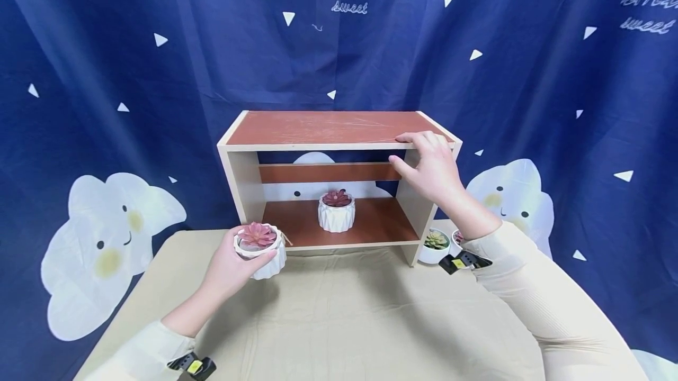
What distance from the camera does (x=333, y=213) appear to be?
572mm

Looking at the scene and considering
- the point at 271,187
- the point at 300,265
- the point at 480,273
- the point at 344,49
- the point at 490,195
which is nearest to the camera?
the point at 480,273

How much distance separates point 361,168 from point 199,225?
0.516 m

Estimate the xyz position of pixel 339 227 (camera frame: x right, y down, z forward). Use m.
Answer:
(-0.005, 0.098, 0.591)

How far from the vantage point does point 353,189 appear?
0.730m

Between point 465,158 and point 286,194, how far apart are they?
51.7 cm

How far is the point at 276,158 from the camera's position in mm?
632

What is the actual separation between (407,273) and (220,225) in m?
0.544

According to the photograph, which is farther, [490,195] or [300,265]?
[490,195]

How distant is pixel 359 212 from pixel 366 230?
9.3cm

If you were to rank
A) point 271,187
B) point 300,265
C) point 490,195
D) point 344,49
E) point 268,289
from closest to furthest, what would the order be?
1. point 344,49
2. point 268,289
3. point 300,265
4. point 271,187
5. point 490,195

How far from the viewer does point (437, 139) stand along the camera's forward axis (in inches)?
15.60

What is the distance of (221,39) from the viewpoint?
464 millimetres

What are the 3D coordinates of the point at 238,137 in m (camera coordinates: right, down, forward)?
(-0.172, -0.098, 0.413)

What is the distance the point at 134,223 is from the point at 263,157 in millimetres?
366

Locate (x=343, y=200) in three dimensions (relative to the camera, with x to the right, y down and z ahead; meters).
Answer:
(0.003, 0.028, 0.586)

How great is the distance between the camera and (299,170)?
0.645 meters

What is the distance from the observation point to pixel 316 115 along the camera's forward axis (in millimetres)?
536

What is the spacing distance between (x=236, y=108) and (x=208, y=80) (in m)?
0.074

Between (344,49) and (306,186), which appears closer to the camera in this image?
(344,49)

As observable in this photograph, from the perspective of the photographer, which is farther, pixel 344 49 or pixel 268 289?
pixel 268 289

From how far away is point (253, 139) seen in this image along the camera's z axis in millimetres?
407

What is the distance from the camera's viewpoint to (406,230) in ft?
2.026
